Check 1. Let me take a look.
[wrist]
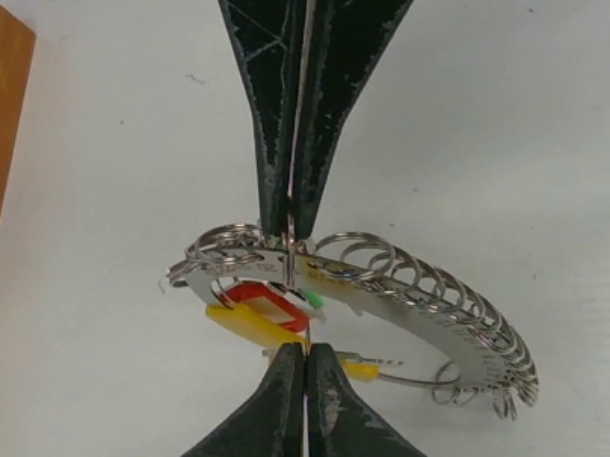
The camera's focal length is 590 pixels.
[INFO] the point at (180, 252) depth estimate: 0.337 m
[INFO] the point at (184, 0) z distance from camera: 0.410 m
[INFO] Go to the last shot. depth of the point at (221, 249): 0.148 m
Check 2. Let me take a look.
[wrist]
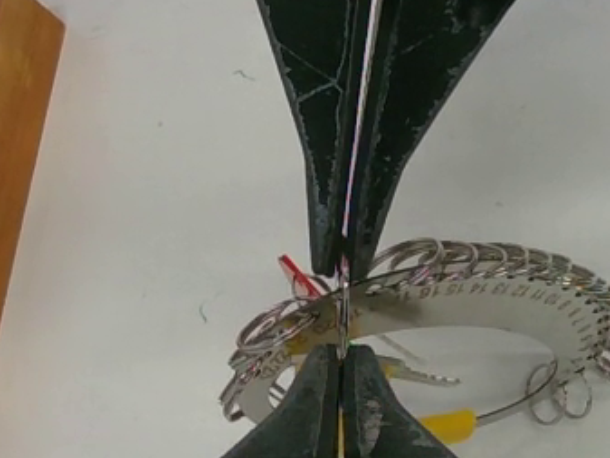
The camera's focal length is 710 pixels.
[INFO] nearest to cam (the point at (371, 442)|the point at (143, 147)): The point at (371, 442)
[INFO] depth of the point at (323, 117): 0.123 m
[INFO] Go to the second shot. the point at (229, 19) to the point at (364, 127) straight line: 0.315 m
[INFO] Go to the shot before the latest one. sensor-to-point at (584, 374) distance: 0.231 m
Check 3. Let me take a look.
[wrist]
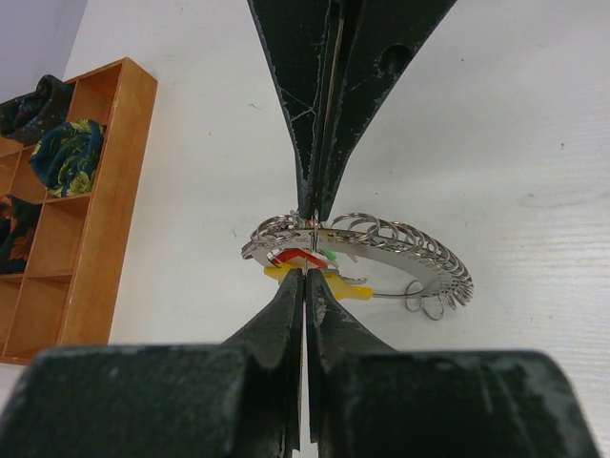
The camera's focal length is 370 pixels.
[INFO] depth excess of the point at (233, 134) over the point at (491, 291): 0.141 m
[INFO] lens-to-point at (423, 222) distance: 0.273 m
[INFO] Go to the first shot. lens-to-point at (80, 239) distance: 0.372 m
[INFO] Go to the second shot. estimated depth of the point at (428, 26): 0.106 m
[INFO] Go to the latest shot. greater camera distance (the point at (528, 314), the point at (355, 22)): The point at (528, 314)
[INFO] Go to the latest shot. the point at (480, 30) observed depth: 0.298 m
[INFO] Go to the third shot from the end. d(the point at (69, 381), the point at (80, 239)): 0.089 m
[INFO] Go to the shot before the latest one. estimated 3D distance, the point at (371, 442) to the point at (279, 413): 0.018 m
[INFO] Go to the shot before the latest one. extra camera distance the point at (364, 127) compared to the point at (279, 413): 0.022 m
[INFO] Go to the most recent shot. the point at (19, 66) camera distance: 0.555 m
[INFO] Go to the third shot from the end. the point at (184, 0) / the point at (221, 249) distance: 0.311 m
